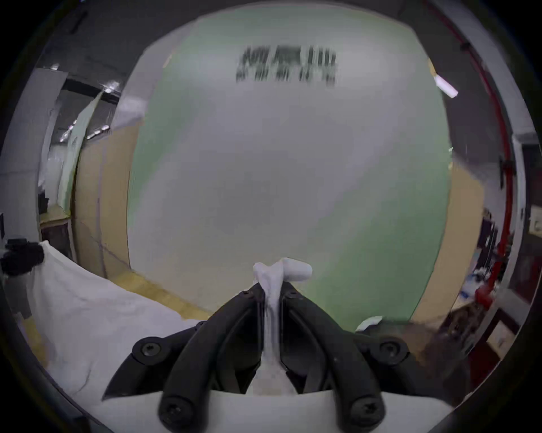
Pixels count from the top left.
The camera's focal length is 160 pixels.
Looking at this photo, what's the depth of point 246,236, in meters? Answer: Depth: 0.402 m.
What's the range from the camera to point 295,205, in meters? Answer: I'd estimate 0.372 m.
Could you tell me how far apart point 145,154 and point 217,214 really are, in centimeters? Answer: Looks like 40.2 cm.
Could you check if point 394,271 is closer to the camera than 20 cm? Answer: No.
